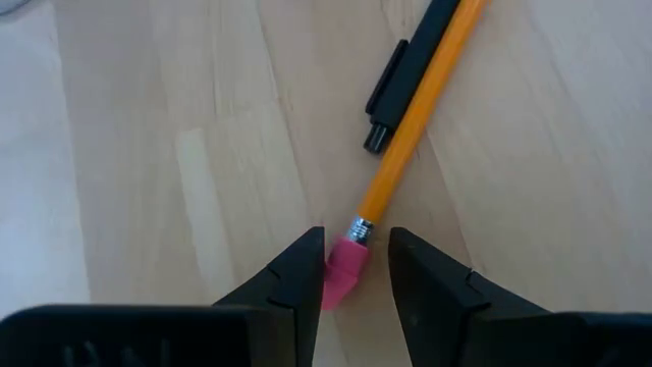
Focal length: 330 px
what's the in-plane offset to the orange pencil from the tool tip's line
Left 0.4 cm, down 0.3 cm.
